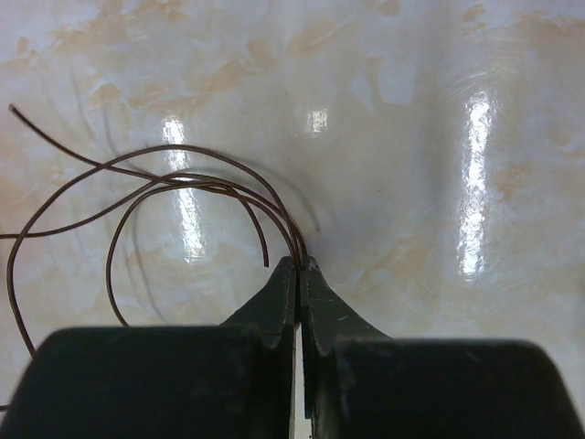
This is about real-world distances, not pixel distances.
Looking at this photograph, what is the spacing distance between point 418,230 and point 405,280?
0.073 feet

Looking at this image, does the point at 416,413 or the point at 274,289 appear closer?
the point at 416,413

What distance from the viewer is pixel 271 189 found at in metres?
0.143

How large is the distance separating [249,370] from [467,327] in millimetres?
142

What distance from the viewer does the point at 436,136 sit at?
0.130 metres

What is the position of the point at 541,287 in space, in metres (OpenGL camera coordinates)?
(0.098, -0.027, -0.142)

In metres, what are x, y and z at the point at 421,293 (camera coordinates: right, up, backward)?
(0.052, -0.031, -0.149)

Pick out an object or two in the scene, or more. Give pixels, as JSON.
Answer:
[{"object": "loose brown cable", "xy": [174, 180]}]

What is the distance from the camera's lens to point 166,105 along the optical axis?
13.8 centimetres

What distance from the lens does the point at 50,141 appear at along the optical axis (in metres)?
0.149

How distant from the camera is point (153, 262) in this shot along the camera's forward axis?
0.527ft

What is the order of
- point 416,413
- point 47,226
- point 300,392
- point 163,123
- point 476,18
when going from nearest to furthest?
point 416,413
point 300,392
point 476,18
point 163,123
point 47,226

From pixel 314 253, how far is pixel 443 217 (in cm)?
5.3

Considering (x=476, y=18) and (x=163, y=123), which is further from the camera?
(x=163, y=123)

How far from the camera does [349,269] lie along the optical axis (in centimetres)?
15.0

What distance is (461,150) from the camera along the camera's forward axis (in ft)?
0.426

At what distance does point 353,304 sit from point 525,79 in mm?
106

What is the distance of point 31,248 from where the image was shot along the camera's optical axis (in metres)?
0.167
